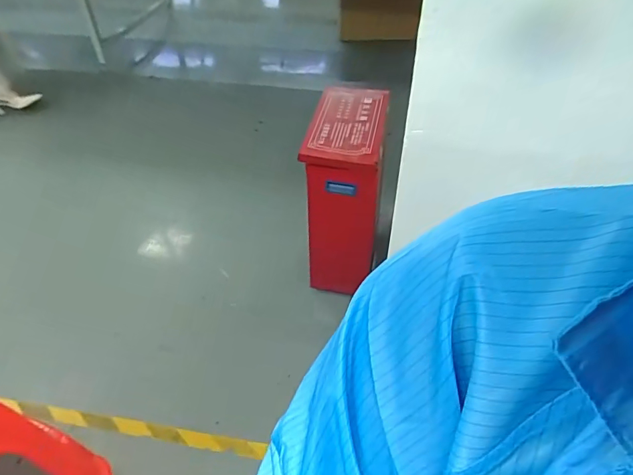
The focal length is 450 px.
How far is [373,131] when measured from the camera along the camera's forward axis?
1.136 m

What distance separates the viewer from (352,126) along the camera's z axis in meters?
1.148

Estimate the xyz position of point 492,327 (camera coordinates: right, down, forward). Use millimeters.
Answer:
(70, 36, 179)

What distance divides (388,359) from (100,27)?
2.832 metres

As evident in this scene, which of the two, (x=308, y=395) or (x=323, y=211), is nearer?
(x=308, y=395)

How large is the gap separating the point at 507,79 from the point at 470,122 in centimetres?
8.6

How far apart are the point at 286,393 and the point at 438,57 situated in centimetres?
126.2

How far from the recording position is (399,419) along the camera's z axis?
8.38 inches

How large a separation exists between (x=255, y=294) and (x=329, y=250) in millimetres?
410

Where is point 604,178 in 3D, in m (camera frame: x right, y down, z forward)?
(0.510, -0.104, 0.792)

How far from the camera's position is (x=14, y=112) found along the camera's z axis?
2125 mm

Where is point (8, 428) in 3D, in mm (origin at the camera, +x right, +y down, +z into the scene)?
(-536, 332, 778)

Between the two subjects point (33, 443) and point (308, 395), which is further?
point (33, 443)

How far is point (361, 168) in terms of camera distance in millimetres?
1070

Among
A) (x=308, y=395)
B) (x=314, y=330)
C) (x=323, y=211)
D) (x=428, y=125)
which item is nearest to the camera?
(x=308, y=395)

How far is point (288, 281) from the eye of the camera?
1571 millimetres

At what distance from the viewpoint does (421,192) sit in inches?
33.71

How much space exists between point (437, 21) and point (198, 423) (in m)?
1.486

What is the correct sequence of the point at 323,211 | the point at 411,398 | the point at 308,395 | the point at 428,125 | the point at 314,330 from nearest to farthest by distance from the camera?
1. the point at 411,398
2. the point at 308,395
3. the point at 428,125
4. the point at 323,211
5. the point at 314,330

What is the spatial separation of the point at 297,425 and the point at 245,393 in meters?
1.445

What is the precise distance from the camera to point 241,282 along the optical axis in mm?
1601

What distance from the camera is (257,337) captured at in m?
1.580

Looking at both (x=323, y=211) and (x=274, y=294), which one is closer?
(x=323, y=211)
